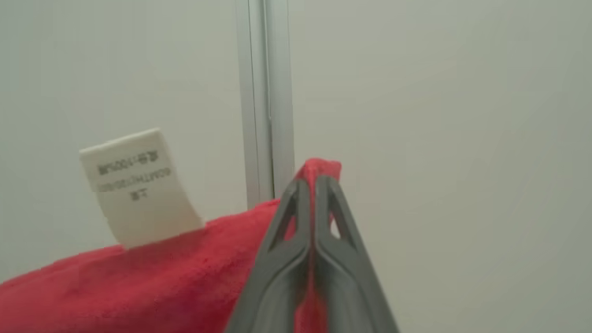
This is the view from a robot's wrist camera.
Q1. In this picture, how far from the camera is the spot at pixel 519,75?
A1. approx. 46.3cm

Q2. Looking at this photo, what's the depth of the spot at pixel 0,12?
A2. approx. 66.9cm

Q3. Which sits further from the lens, the spot at pixel 535,24 or the spot at pixel 189,20?
A3. the spot at pixel 189,20

Q4. Which is closer to where the photo was taken from, the spot at pixel 57,190 or the spot at pixel 413,45?
A4. the spot at pixel 413,45

Q5. Please compute the straight-line distance between the spot at pixel 519,75 and the spot at pixel 189,20.
A5. approx. 46.5cm

